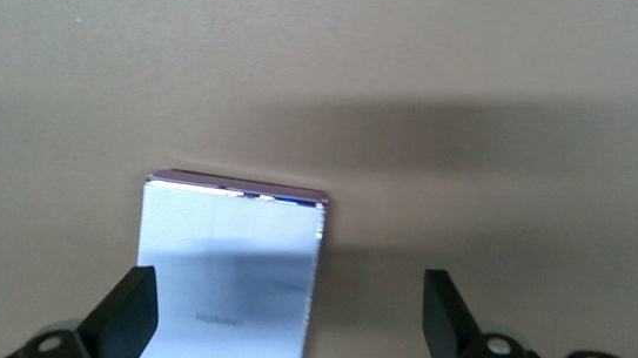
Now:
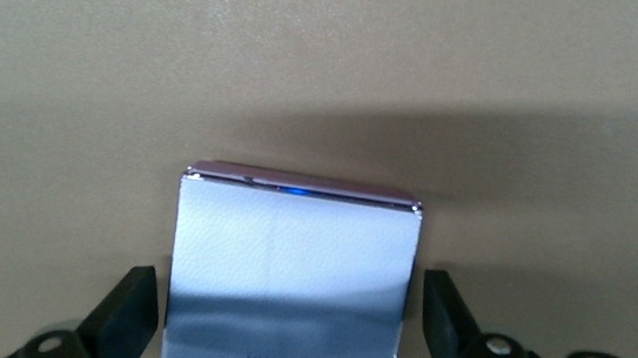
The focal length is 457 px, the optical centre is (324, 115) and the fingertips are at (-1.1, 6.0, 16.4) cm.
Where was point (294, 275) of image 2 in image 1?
[229, 255]
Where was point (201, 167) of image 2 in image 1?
[160, 175]
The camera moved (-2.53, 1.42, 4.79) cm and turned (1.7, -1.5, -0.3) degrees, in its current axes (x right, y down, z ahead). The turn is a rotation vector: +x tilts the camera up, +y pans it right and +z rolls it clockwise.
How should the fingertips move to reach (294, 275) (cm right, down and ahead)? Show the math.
In image 1: (229, 255)
Lens distortion: small
Without the rotation = (229, 255) rotated by (-1.7, 1.5, 0.3) degrees = (240, 269)
Shift in x = 240 − 294 = -54 px
Pixels from centre = 240 − 324 = -84 px
Depth = (focal length × move right − pixels from centre × move ahead) / shift = (457 × (-2.53) − (-84) × 4.79) / (-54) = (-1156.21 − (-402.36)) / (-54) = -753.85 / (-54) = 14.0 cm
Right of the camera = (x − centre x) × depth / focal length = (294 − 324) × 14.0 / 457 = -0.9 cm
Down from the camera = (y − centre y) × depth / focal length = (275 − 115) × 14.0 / 457 = 4.9 cm
From the fingertips = (right, down, depth) − fingertips = (-0.9, 4.9, 14.0) − (-1.1, 6.0, 16.4) = (0.2, -1.1, -2.4) cm
Between the fingers? maybe
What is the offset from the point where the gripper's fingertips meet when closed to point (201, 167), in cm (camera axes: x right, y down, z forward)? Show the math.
In image 1: (160, 175)
Lens distortion: small
Without the rotation = (160, 175) rotated by (-1.7, 1.5, 0.3) degrees = (172, 187)
Shift in x = 172 − 201 = -29 px
Pixels from centre = 172 − 324 = -152 px
Depth = (focal length × move right − pixels from centre × move ahead) / shift = (457 × (-2.53) − (-152) × 4.79) / (-29) = (-1156.21 − (-728.08)) / (-29) = -428.13 / (-29) = 14.8 cm
Right of the camera = (x − centre x) × depth / focal length = (201 − 324) × 14.8 / 457 = -4.0 cm
Down from the camera = (y − centre y) × depth / focal length = (167 − 115) × 14.8 / 457 = 1.7 cm
From the fingertips = (right, down, depth) − fingertips = (-4.0, 1.7, 14.8) − (-1.1, 6.0, 16.4) = (-2.9, -4.3, -1.6) cm
Between the fingers? no
